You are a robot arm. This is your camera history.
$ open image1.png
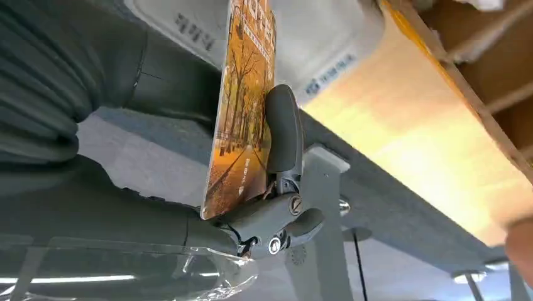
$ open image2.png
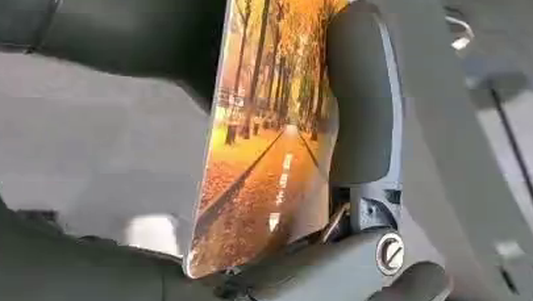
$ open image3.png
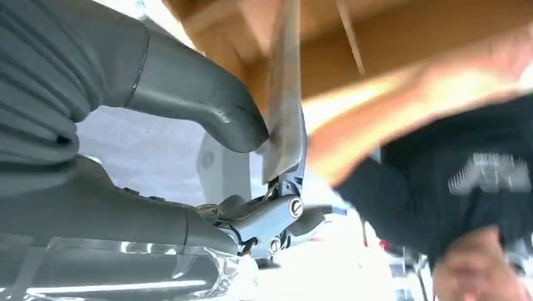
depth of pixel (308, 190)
It's 4.06 m away.
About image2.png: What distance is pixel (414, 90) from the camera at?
Around 1.19 m.
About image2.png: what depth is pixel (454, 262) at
1.05 m from the camera.
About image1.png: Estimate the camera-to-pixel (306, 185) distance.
The camera is 1.33 m from pixel (306, 185).
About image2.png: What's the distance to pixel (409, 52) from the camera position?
Roughly 1.23 m.
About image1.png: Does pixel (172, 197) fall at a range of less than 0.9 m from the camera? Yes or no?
no
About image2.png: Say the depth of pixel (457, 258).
That's 1.05 m.
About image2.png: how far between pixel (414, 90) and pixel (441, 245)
Around 0.33 m.
